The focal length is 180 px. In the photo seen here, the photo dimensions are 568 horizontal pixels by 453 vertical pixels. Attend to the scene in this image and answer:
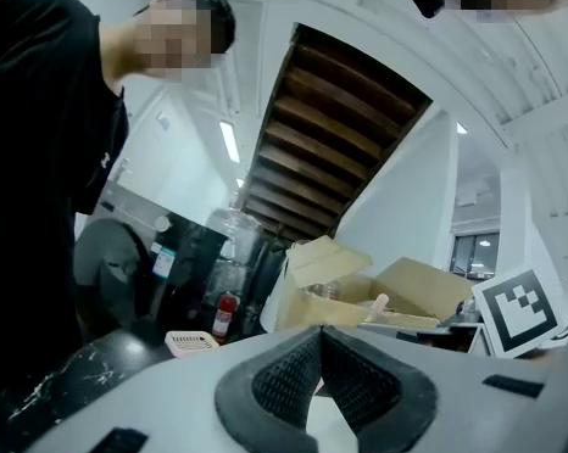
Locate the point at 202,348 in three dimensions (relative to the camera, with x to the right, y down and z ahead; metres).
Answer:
(-0.213, 0.300, 0.401)

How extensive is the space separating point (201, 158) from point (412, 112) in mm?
3396

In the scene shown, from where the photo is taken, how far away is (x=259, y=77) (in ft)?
5.175

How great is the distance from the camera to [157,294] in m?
0.652

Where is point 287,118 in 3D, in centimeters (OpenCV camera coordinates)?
(0.1, -105.9, 167.7)

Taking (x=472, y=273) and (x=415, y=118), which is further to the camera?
(x=472, y=273)

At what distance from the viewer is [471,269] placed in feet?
13.670

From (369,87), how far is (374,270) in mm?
1544

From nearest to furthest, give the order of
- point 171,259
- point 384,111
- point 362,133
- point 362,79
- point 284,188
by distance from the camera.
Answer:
1. point 171,259
2. point 362,79
3. point 384,111
4. point 362,133
5. point 284,188

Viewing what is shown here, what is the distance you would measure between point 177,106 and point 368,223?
2.802m

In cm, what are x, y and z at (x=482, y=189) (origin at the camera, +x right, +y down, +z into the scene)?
(594.7, -124.6, 360.3)

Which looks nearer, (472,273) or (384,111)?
(384,111)

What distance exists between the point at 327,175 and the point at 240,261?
1278 mm

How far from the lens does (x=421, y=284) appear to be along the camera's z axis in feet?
2.367

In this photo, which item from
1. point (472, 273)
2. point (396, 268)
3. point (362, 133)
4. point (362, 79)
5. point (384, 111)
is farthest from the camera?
point (472, 273)

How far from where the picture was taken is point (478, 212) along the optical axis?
4176mm

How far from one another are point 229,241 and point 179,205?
2.213 meters

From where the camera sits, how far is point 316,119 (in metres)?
1.552

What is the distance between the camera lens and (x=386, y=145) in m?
1.553

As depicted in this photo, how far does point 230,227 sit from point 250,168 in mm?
837

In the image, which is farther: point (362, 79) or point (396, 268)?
point (362, 79)

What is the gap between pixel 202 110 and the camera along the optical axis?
2.398m

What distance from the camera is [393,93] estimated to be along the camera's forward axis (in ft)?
3.836
